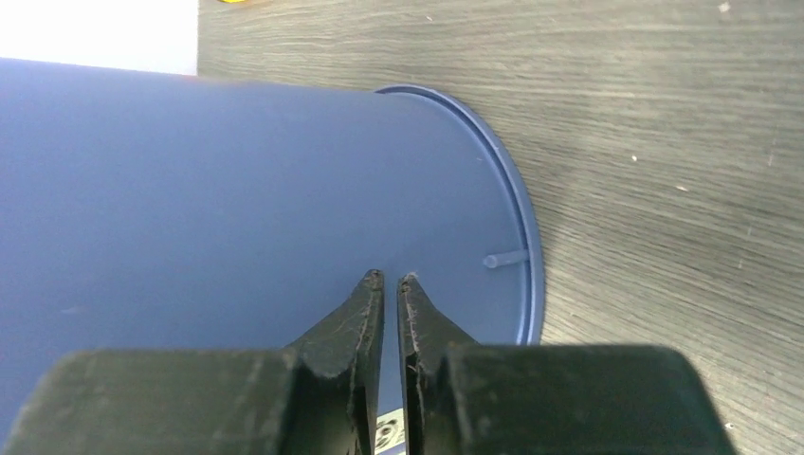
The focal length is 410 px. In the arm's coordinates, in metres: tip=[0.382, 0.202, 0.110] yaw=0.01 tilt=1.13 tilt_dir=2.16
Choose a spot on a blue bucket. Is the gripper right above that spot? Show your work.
Blue bucket: pixel (210, 199)
Spot straight below the gripper: (485, 270)
Gap right in the image ≈ -0.025 m
Gap up in the image ≈ 0.028 m
Image right, in the arm's axes = (cos(yaw), sin(yaw)) = (cos(0.01), sin(0.01)) = (1.000, 0.010)
Image up, in the arm's axes = (-sin(yaw), cos(yaw)) = (-0.010, 1.000)
Move = gap right × image right + gap up × image up = -0.025 × (1.000, 0.010) + 0.028 × (-0.010, 1.000) = (-0.025, 0.028) m
New position = tip + move = (0.382, 0.202) + (-0.025, 0.028) = (0.357, 0.230) m
Length of the move = √((-0.025)² + 0.028²) = 0.038 m
Lined up (within 0.02 m)? 0.038 ≥ 0.02, so no
